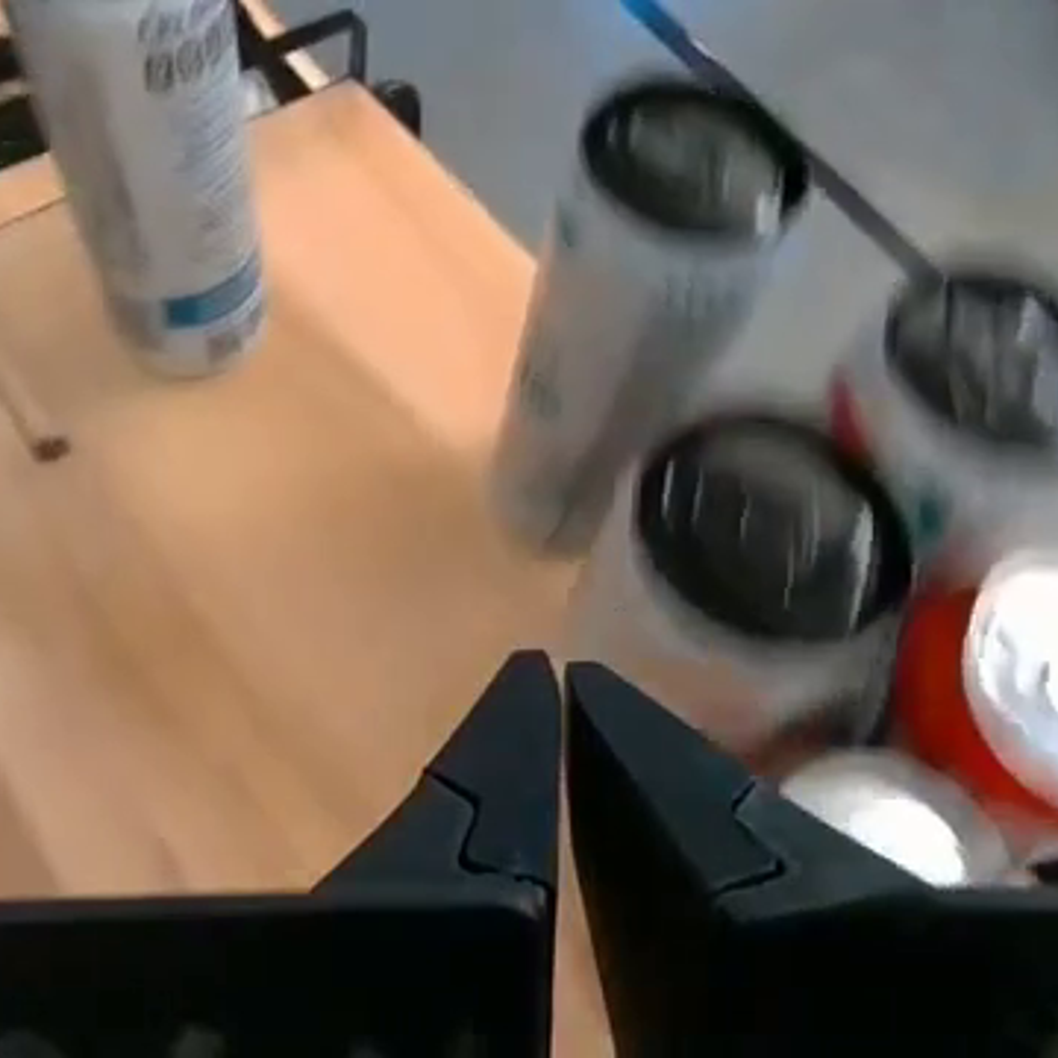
### Measuring sideways from the silver-topped can at 980,383, which edge of the frame, right or left, could a ruler reach in the shortest distance?
Right

### When the silver-topped can at 980,383 is dragged toward the photo's centre, which side of it leads, left or right?
Left

### If this photo were rotated 90 degrees counterclockwise, would the white can at 130,60 be below or above the silver can at 680,210?
Below

### If this photo were rotated 90 degrees clockwise, would the silver can at 680,210 be below or above the white can at 130,60?
Below

